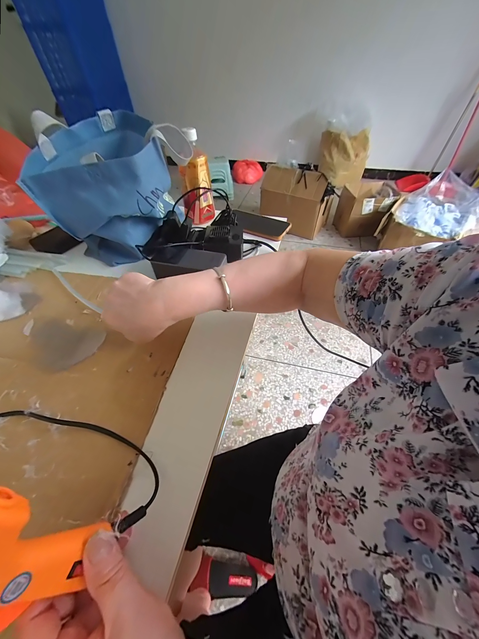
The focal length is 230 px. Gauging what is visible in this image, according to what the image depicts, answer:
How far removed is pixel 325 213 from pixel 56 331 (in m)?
2.049

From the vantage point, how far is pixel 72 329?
37.1cm

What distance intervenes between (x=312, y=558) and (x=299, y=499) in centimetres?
6.1

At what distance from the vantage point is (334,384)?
1.140m

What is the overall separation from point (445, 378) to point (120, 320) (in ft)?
0.997

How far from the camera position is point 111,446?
10.25 inches

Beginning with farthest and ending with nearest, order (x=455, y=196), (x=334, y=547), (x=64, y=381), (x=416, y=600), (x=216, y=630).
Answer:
(x=455, y=196) > (x=216, y=630) > (x=64, y=381) > (x=334, y=547) > (x=416, y=600)

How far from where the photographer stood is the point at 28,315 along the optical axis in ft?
1.294

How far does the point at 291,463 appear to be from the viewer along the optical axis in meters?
0.337

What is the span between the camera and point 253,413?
1.060m

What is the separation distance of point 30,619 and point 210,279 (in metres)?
0.288

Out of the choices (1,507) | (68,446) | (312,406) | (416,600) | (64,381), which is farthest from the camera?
(312,406)

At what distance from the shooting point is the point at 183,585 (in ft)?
1.724

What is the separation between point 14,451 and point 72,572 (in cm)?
17.3

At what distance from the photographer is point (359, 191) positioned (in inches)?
80.17

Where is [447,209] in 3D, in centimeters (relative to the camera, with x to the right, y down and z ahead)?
(144.5, -76.1, 162.3)

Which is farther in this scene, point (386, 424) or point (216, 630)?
point (216, 630)

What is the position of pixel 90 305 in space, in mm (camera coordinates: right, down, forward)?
(-257, -24, 402)

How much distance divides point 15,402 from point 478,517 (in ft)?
1.460

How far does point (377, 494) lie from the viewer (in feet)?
0.577

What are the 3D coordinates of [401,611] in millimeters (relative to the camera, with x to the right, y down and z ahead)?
(106, 190, 153)

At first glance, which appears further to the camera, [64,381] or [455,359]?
[64,381]

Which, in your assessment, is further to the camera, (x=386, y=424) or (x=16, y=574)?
(x=386, y=424)
